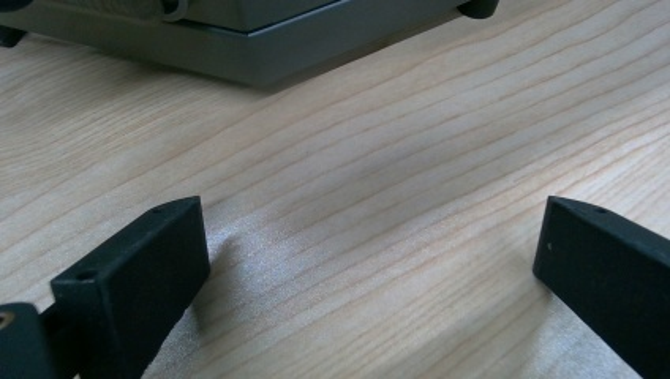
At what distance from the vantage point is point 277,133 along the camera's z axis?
166 mm

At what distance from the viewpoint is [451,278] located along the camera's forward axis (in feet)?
0.419

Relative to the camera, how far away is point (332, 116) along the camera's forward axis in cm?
17.0

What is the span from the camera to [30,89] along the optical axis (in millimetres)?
186

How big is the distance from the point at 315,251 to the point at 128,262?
75 millimetres

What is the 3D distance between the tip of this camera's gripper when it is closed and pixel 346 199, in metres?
0.033

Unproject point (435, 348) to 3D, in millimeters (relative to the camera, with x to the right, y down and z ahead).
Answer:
(34, 54, 116)

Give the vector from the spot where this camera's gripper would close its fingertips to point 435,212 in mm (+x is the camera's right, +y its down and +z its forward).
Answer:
(32, 2, 28)

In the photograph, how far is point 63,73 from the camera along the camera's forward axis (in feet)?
0.627

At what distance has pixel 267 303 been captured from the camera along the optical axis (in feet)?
0.410

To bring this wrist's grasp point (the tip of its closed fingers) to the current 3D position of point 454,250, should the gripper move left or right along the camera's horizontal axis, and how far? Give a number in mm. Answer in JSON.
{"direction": "right", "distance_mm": 37}

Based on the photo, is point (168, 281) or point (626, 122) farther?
point (626, 122)

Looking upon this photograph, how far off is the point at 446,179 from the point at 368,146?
0.125ft

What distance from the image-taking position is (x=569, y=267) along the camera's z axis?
83 millimetres

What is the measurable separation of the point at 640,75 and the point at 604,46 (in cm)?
2.5

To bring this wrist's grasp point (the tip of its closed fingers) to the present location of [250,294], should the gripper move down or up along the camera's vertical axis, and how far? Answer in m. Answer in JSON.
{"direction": "down", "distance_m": 0.031}

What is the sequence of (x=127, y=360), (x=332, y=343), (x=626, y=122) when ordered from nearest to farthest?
(x=127, y=360)
(x=332, y=343)
(x=626, y=122)

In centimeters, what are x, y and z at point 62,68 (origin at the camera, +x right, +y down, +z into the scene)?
(-15.5, -6.9, 19.3)

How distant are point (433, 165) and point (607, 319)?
9.0cm

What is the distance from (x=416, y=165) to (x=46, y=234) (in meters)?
0.159

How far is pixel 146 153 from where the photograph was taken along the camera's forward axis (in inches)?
6.38

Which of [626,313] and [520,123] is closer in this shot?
[626,313]

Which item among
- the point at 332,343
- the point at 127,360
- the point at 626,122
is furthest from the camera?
the point at 626,122

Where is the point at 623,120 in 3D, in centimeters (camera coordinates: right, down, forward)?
(13.8, -3.3, 16.3)

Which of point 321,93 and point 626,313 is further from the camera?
point 321,93

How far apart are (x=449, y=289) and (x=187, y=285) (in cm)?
8.9

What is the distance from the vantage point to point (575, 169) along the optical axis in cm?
15.0
